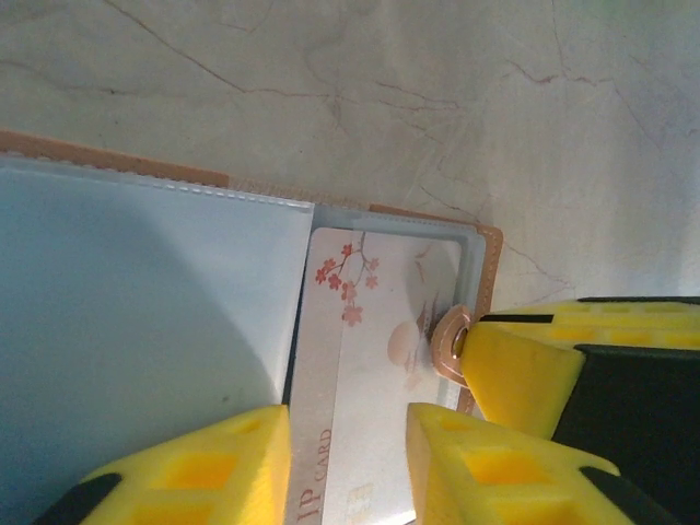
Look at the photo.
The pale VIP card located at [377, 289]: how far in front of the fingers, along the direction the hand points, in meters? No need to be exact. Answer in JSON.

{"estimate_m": 0.03}

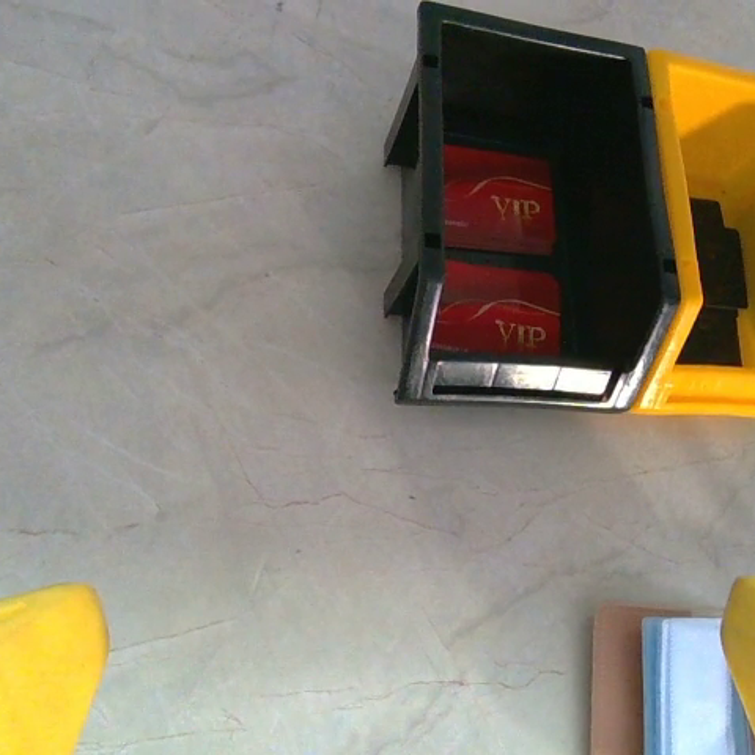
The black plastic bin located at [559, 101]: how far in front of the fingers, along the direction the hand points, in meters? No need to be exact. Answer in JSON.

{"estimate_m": 0.30}

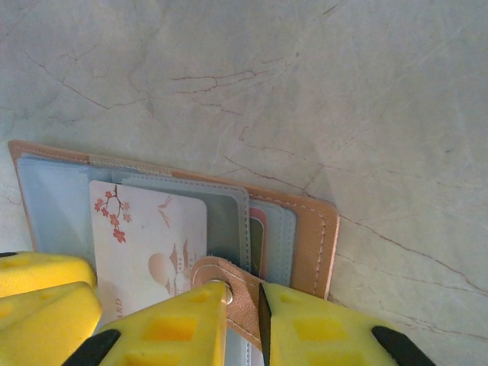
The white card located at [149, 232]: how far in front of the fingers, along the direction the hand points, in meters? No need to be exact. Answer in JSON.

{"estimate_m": 0.02}

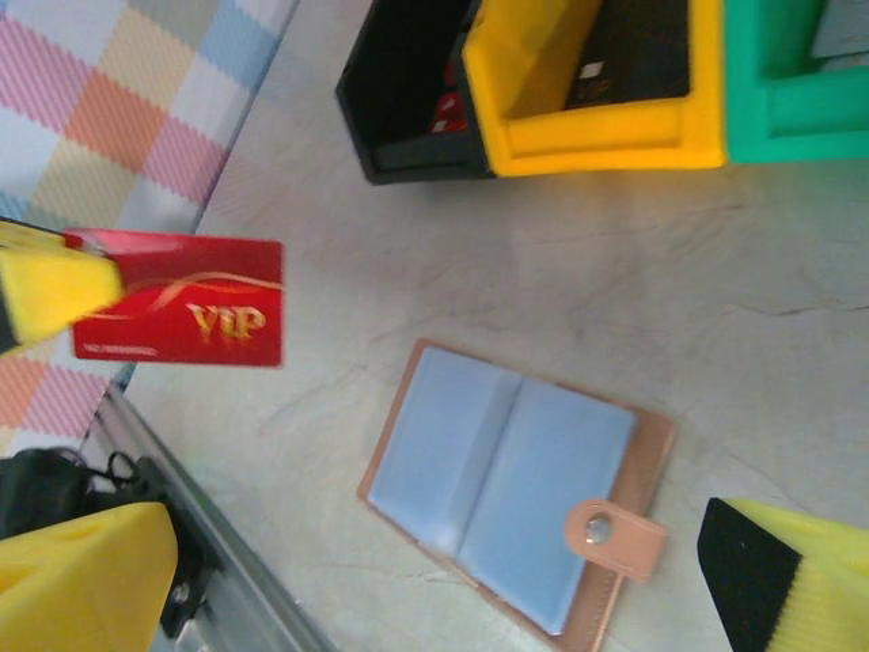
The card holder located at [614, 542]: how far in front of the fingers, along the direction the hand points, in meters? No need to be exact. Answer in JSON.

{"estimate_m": 0.07}

